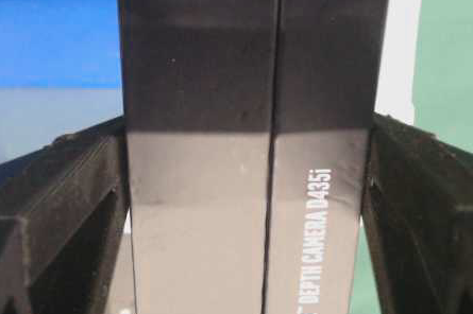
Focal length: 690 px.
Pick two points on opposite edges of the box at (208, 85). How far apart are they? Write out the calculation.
Real size ≈ 2.8 cm
Edges: (123, 85), (271, 85)
Apparent size = 271 − 123 = 148 px
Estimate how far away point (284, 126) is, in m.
0.137
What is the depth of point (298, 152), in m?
0.140
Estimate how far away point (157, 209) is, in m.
0.145
